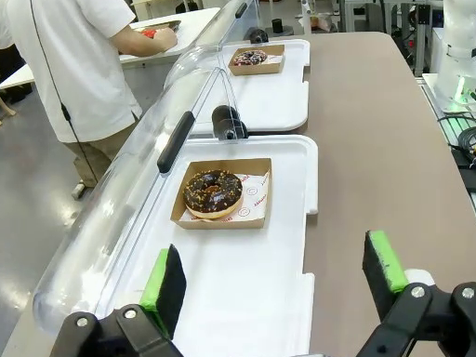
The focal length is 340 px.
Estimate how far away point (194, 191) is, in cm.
51.6
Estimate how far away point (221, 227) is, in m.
0.481
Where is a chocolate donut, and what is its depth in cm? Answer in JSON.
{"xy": [212, 194], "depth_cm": 50.8}
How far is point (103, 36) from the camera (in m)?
0.931
